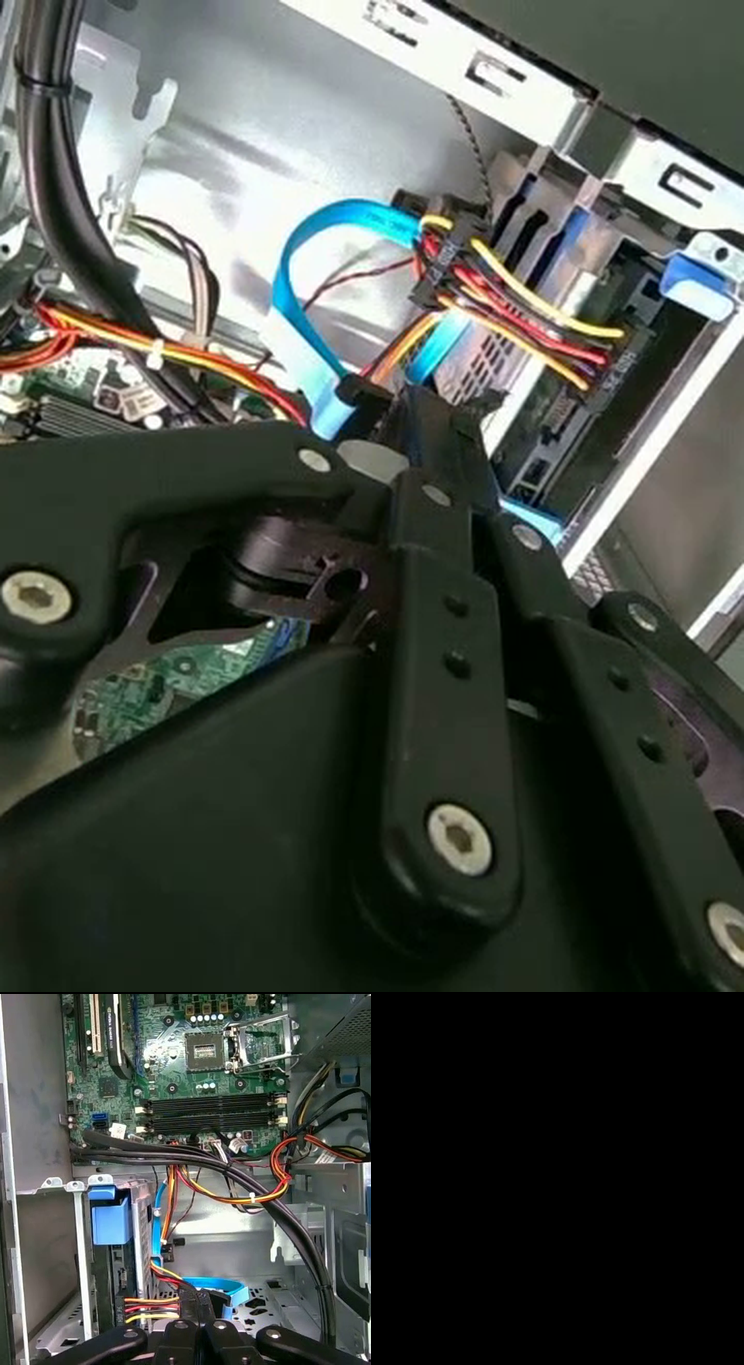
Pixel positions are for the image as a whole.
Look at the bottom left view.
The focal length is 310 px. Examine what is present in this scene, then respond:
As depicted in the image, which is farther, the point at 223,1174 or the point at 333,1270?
the point at 223,1174

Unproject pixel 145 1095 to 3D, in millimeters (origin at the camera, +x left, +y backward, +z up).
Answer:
(45, -342, 95)

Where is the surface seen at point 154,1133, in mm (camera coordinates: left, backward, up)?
(34, -338, 51)

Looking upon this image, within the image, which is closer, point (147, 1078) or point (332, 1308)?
point (332, 1308)

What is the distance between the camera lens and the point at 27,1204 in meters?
0.254

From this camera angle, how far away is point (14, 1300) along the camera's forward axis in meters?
0.198

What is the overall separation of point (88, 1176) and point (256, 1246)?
214 mm

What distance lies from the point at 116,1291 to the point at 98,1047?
0.255 meters

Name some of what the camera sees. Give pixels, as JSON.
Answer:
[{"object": "flat blue cable", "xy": [219, 1287]}]

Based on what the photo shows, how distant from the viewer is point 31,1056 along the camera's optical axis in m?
0.278

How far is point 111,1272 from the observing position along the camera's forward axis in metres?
0.212

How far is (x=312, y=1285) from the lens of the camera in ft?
0.971

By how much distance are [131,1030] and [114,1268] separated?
0.229 metres

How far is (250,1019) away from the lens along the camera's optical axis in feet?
1.099

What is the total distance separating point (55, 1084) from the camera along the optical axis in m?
0.324

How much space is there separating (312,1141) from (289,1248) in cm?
10.5

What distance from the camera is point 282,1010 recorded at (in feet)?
1.093

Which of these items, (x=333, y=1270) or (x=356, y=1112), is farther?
(x=356, y=1112)
